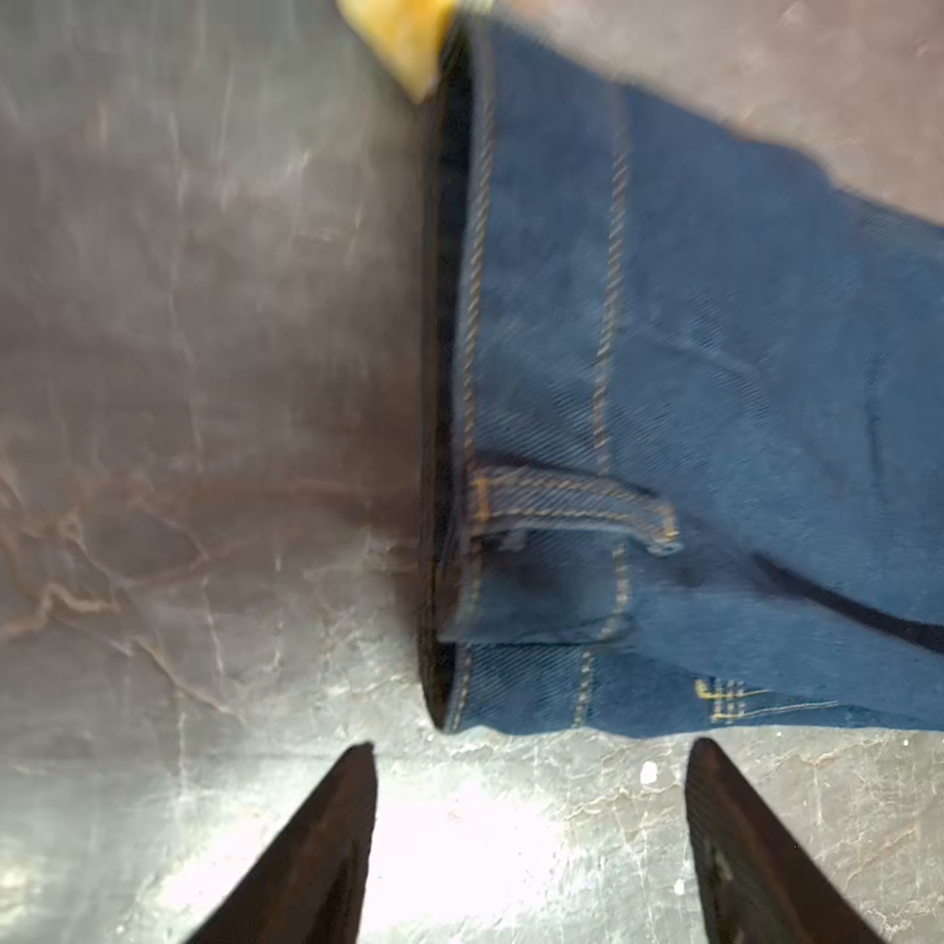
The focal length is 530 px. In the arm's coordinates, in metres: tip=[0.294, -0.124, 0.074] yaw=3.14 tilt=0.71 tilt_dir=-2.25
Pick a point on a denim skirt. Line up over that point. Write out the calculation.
Denim skirt: pixel (802, 410)
Going straight down, the gripper lands at: (443, 699)
Gap right in the image ≈ 0.153 m
Gap up in the image ≈ 0.080 m
Image right, in the arm's axes = (cos(yaw), sin(yaw)) = (cos(3.14), sin(3.14)) = (-1.000, 0.002)
Image up, in the arm's axes = (-sin(yaw), cos(yaw)) = (-0.002, -1.000)
Move = gap right × image right + gap up × image up = 0.153 × (-1.000, 0.002) + 0.080 × (-0.002, -1.000) = (-0.153, -0.080) m
Target = tip + move = (0.294, -0.124) + (-0.153, -0.080) = (0.141, -0.204) m
Distance to move = √((-0.153)² + (-0.080)²) = 0.173 m
Lined up before moving (within 0.02 m)? 0.173 ≥ 0.02, so no
